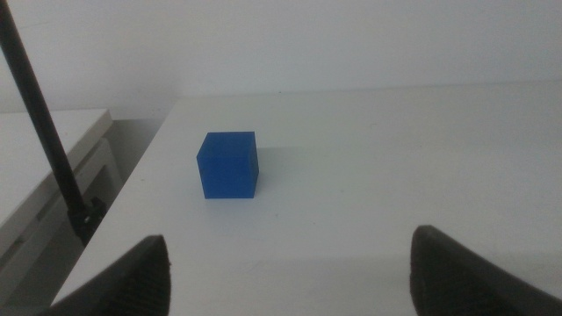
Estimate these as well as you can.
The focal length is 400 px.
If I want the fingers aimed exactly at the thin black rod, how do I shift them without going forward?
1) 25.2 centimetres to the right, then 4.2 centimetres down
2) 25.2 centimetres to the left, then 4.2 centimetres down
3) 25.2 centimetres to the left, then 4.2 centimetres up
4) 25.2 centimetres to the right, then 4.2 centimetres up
3
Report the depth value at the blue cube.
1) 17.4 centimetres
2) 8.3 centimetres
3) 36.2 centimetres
3
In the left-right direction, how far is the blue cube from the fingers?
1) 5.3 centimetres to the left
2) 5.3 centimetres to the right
1
